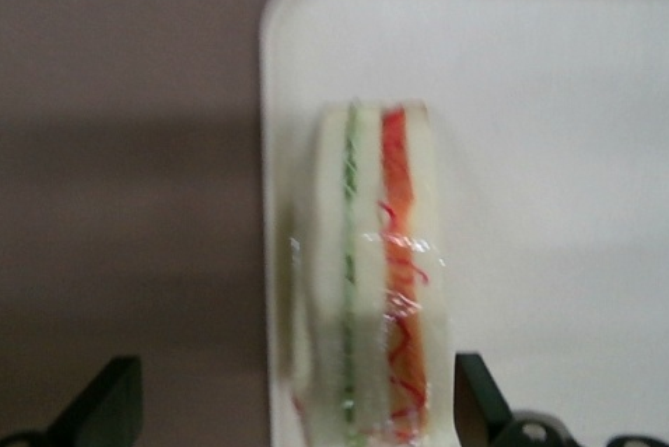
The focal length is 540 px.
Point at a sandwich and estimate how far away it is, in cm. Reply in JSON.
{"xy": [372, 283], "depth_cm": 18.3}
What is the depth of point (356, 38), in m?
0.26
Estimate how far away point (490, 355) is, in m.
0.28
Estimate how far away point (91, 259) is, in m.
0.26
